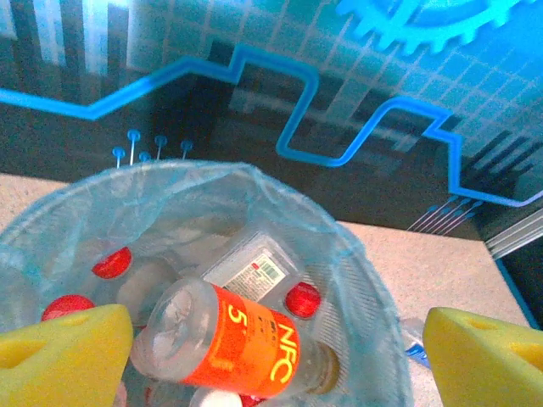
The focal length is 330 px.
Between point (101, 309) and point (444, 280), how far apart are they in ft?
2.487

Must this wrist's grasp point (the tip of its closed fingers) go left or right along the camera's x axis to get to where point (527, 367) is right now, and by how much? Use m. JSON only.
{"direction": "right", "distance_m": 0.046}

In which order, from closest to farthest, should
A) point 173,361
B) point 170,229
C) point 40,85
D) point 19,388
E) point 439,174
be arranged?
point 19,388
point 173,361
point 170,229
point 40,85
point 439,174

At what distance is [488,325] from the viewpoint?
77 mm

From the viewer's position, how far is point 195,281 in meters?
0.203

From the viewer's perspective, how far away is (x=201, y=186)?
0.268 m

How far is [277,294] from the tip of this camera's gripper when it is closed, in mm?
168

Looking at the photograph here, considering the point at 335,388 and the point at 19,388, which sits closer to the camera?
the point at 19,388

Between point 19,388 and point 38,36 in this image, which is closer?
point 19,388

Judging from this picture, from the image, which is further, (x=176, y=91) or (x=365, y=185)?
(x=365, y=185)

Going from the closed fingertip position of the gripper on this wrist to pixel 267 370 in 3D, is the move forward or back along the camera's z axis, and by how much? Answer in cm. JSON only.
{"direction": "forward", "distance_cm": 10.8}

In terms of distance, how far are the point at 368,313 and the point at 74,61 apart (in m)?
0.404

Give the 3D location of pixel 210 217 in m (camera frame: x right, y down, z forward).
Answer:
(-0.056, 0.013, 0.304)

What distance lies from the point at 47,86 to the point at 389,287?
632mm

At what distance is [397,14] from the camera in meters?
0.369

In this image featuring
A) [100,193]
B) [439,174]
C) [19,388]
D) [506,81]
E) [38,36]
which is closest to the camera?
[19,388]

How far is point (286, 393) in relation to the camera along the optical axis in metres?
0.223

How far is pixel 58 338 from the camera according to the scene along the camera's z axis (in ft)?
0.230

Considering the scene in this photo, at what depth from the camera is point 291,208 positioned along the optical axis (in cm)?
27.2

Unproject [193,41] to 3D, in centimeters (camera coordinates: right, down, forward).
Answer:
(-8.7, -18.2, 36.8)

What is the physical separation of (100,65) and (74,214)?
0.831ft

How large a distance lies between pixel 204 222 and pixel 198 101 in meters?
0.196

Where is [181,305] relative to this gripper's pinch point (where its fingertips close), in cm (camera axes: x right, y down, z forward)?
(-5.6, 2.8, 10.7)

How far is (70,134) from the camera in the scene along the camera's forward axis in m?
0.449

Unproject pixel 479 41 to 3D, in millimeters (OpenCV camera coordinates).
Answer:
(258, -201, 404)

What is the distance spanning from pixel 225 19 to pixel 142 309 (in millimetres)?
304

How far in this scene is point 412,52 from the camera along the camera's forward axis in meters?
0.408
